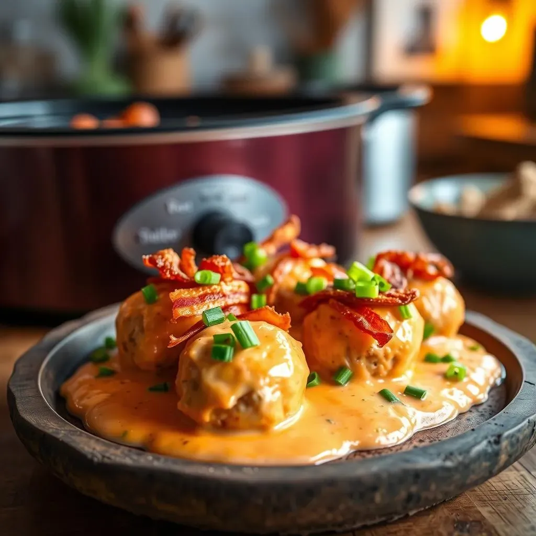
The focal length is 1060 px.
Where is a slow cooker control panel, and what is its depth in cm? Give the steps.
Location: (200, 218)
Opposite edges: (112, 237), (284, 202)
Span in the image = sqrt((284 - 112)^2 + (237 - 202)^2) = 176 px
Actual span: about 9.7 cm
Depth = focal length * actual span / span in the image = 1060 * 9.7 / 176 = 58.4 cm
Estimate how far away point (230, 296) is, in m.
0.45
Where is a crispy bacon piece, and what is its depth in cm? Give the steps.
Location: (242, 315)
Opposite edges: (170, 335), (288, 313)
Span in the image = sqrt((288 - 170)^2 + (335 - 313)^2) = 120 px
Actual span: about 4.8 cm
Depth = focal length * actual span / span in the image = 1060 * 4.8 / 120 = 42.4 cm
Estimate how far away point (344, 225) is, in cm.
67.8
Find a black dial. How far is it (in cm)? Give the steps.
Location: (220, 235)
Opposite edges: (192, 232), (252, 238)
Span in the image = sqrt((252 - 192)^2 + (238 - 232)^2) = 60 px
Actual span: about 3.3 cm
Depth = focal length * actual span / span in the image = 1060 * 3.3 / 60 = 58.3 cm
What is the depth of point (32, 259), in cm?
58.9
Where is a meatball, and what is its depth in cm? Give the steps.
Location: (243, 380)
Opposite edges: (176, 388), (308, 372)
Span in the image = sqrt((308 - 176)^2 + (388 - 372)^2) = 133 px
Actual span: about 4.9 cm
Depth = focal length * actual span / span in the image = 1060 * 4.9 / 133 = 39.1 cm
